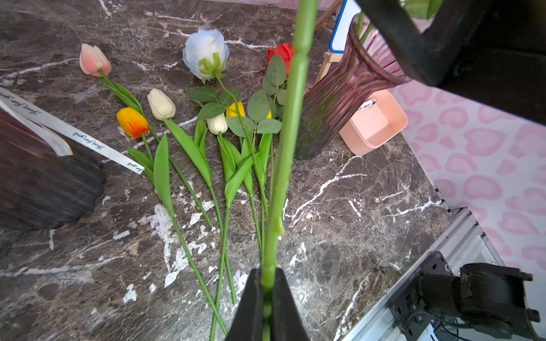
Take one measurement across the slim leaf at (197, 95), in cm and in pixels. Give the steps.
Actual size ≈ 5.0 cm
Edge pixels: (188, 97), (216, 92)
Size in pixels = √((216 − 188)² + (97 − 92)²) = 28 px
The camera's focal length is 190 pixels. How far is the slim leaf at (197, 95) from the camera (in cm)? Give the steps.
Depth = focal length × actual size / size in pixels = 190 × 5.0 / 28 = 33.9 cm
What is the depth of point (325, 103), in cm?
28.8
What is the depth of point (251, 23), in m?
0.485
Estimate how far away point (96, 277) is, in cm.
23.2
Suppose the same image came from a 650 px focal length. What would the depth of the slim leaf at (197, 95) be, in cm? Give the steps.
Depth = focal length × actual size / size in pixels = 650 × 5.0 / 28 = 116.1 cm
